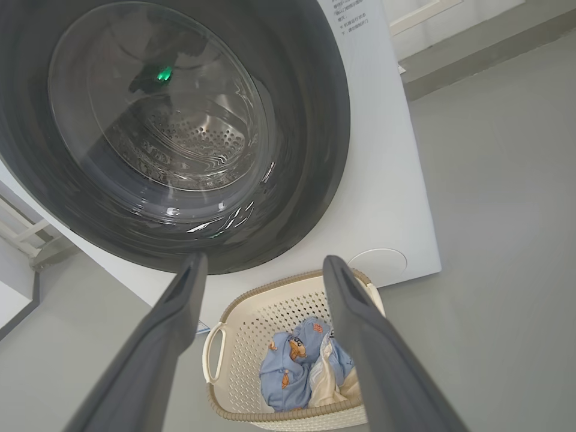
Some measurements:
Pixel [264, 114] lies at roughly 39.1 centimetres from the camera.
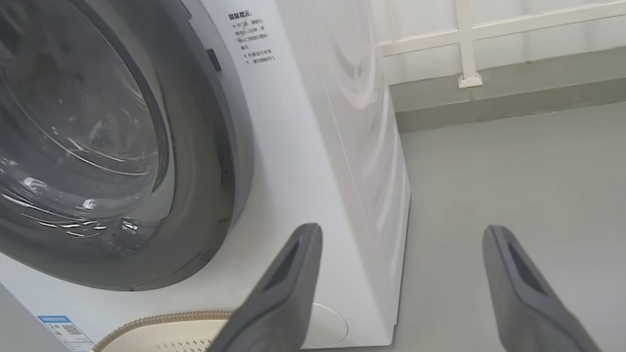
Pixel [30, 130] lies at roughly 59.4 centimetres from the camera.
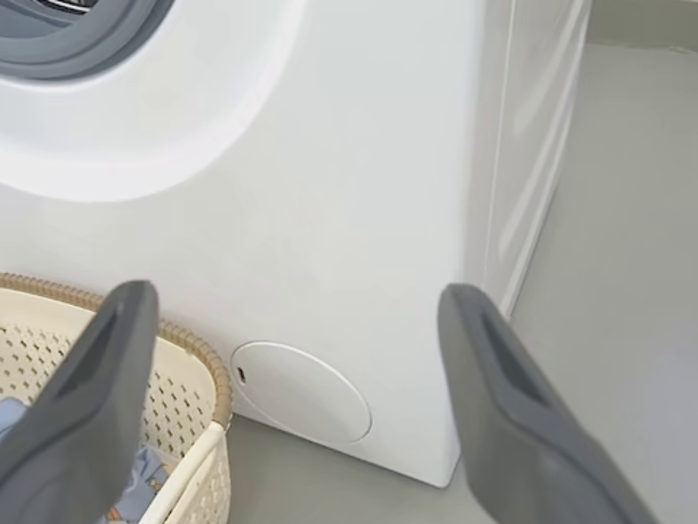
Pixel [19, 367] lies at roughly 58.4 centimetres from the camera.
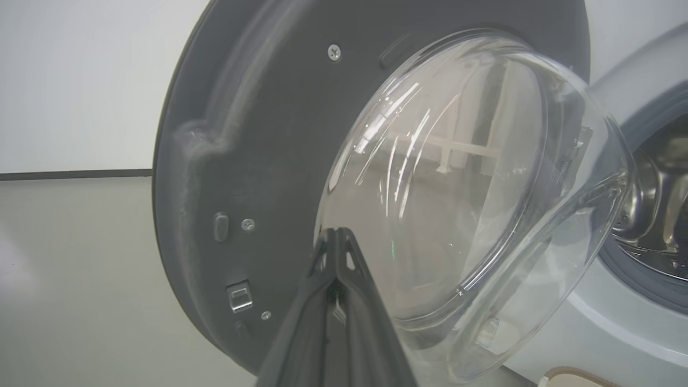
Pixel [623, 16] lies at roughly 28.4 centimetres from the camera.
